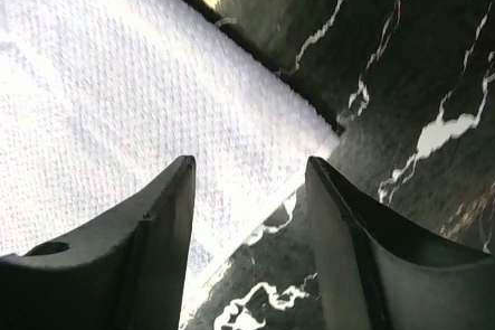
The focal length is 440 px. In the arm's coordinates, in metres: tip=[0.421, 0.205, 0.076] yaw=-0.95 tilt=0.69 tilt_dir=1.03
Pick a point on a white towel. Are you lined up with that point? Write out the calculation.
White towel: pixel (60, 75)
Where the gripper would land if lowered vertically: (293, 116)
Offset right in the picture ≈ -0.129 m
Offset up in the picture ≈ 0.015 m
Picture right, in the arm's axes = (cos(yaw), sin(yaw)) = (cos(-0.95), sin(-0.95)) = (0.582, -0.813)
Picture up, in the arm's axes = (-sin(yaw), cos(yaw)) = (0.813, 0.582)
Move = offset right * picture right + offset up * picture up = -0.129 * (0.582, -0.813) + 0.015 * (0.813, 0.582) = (-0.063, 0.114) m
Target = tip + move = (0.421, 0.205) + (-0.063, 0.114) = (0.358, 0.319) m
Length of the move = sqrt((-0.063)^2 + 0.114^2) = 0.130 m
Lined up (within 0.02 m)? 0.130 >= 0.02, so no
